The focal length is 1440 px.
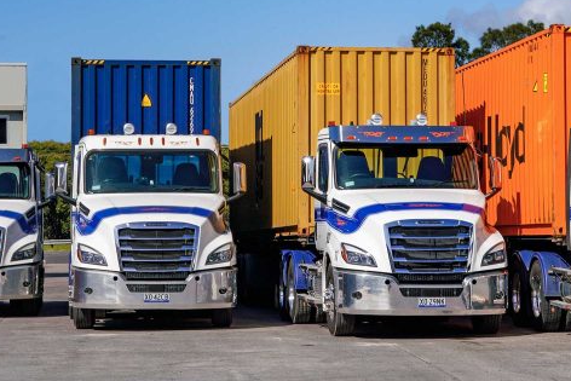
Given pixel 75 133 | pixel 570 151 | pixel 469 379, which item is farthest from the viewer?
pixel 75 133

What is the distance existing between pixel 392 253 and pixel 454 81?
436 cm

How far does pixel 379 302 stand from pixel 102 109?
816cm

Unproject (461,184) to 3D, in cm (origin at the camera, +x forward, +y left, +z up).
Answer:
(2014, -248, 8)

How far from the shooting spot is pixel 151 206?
2093cm

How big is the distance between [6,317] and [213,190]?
16.2ft

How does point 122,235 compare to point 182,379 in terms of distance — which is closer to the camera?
point 182,379

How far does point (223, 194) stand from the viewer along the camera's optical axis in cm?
2197

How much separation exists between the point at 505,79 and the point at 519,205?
212 centimetres

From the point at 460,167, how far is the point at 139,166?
492 centimetres

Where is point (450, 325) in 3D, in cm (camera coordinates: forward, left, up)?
(2206, -254, -208)

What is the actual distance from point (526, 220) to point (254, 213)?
728 cm

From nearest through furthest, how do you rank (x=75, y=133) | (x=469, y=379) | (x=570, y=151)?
(x=469, y=379), (x=570, y=151), (x=75, y=133)

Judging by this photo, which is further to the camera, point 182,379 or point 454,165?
point 454,165

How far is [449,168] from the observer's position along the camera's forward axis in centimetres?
2025

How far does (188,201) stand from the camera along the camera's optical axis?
2127 cm

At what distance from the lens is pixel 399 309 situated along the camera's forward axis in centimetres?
1875

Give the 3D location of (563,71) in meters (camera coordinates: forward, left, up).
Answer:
(20.07, -3.91, 1.67)

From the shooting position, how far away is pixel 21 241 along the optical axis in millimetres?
23632

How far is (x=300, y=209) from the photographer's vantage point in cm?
2213

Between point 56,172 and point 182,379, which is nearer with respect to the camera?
point 182,379

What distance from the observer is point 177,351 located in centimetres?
1779

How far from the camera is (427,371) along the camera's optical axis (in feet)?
49.3
